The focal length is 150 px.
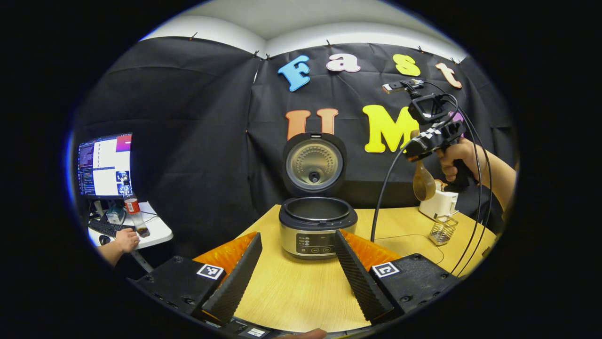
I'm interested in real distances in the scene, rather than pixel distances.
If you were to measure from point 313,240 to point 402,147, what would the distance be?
665mm

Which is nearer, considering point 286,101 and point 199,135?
point 199,135

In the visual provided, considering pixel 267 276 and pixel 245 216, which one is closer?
pixel 267 276

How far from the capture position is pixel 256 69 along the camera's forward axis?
90.0 cm

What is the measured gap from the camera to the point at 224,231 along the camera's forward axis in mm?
806

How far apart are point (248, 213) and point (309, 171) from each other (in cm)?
66.9

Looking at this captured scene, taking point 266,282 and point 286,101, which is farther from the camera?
point 286,101

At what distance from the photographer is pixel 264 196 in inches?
37.27

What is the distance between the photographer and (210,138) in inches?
28.93

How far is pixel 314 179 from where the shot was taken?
1.688ft

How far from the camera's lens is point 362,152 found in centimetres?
71.7

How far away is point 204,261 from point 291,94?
1.02 metres

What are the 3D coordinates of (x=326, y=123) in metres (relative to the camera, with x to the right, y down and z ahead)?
(0.146, -0.303, 0.785)

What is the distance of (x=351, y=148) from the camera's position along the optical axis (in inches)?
29.10

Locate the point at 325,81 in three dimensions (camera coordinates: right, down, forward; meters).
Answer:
(0.160, -0.633, 0.766)

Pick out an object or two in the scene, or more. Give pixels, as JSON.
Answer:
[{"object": "side desk", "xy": [158, 228]}]

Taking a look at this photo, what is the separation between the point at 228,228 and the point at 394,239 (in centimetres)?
92.2

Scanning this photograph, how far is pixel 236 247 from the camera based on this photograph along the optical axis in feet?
0.34
